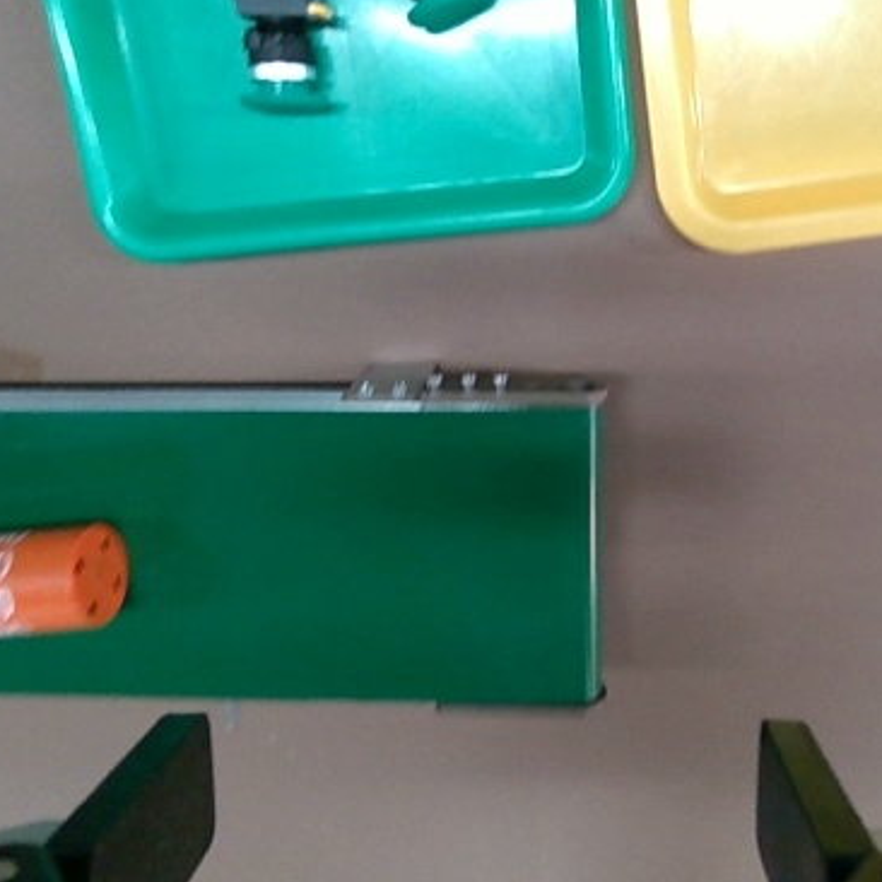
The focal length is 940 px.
The green tray at (x=487, y=124) is the target. How far do I shift sideways and vertically to align?
A. left: 0.7 inches / up: 6.2 inches B. left: 0.7 inches / down: 6.2 inches
A.

The orange cylinder at (x=44, y=579) sideways from the fingers: how far?
A. left: 8.3 inches B. right: 8.3 inches
A.

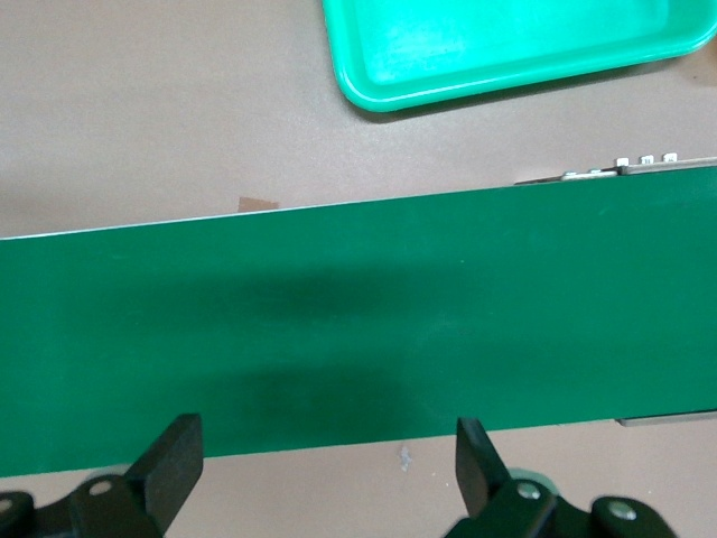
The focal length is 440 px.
The green tray at (x=404, y=53) is the target. How far do I shift sideways and vertically to align?
A. left: 1.7 inches / up: 7.6 inches B. right: 1.7 inches / down: 7.6 inches C. left: 1.7 inches / down: 7.6 inches D. right: 1.7 inches / up: 7.6 inches
D.

